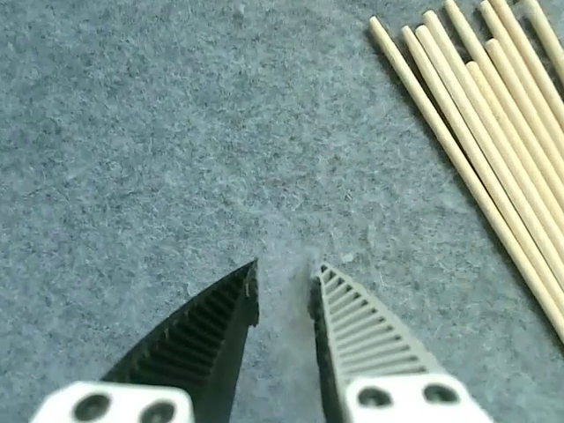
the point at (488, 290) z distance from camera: 17.8 cm
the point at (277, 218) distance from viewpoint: 18.4 cm
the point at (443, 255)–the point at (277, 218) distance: 7.7 cm
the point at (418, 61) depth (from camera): 17.8 cm
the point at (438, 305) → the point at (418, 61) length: 10.9 cm
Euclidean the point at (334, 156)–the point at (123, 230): 10.5 cm
